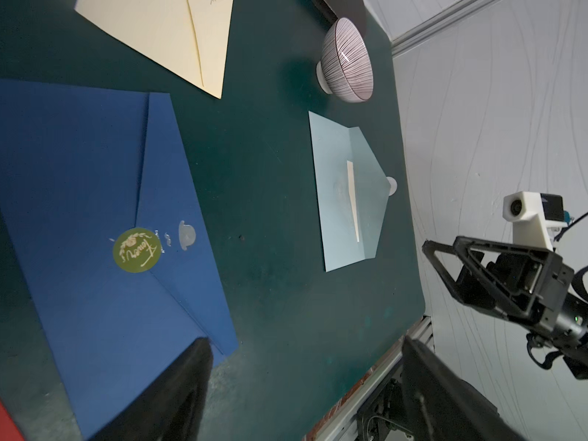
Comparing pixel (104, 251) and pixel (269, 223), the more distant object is pixel (269, 223).
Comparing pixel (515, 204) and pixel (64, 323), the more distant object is pixel (515, 204).
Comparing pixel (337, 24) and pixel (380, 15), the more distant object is pixel (380, 15).
